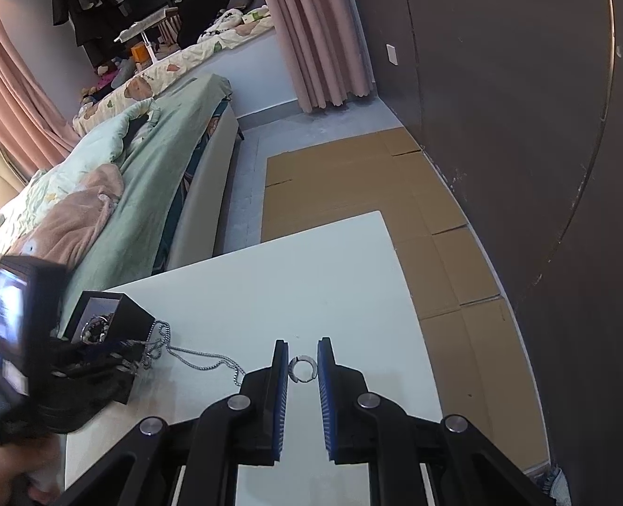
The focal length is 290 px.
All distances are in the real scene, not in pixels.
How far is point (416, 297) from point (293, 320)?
551 millimetres

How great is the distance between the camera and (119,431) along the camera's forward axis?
22.2 centimetres

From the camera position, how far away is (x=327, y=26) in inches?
45.08

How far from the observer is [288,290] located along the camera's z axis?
286mm

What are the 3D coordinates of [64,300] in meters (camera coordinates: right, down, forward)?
(-0.484, 0.083, 0.406)

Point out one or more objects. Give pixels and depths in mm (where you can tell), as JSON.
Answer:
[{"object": "small silver ring", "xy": [302, 369]}, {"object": "dark wall", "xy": [559, 139]}, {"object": "box", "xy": [113, 317], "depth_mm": 249}]

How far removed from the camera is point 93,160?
0.683 meters

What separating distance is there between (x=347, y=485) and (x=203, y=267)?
28.8 centimetres

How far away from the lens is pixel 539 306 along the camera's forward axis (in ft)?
1.584

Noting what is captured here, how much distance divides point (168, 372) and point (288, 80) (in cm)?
167.8

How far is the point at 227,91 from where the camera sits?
1.380m

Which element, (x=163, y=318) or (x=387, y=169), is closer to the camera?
(x=163, y=318)

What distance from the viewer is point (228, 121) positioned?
52.62 inches

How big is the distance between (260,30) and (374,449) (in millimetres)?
1744

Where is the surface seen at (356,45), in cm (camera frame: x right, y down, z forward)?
(24.7, -111.0, 123.1)

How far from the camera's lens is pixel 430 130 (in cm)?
94.4

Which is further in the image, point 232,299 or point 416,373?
point 232,299
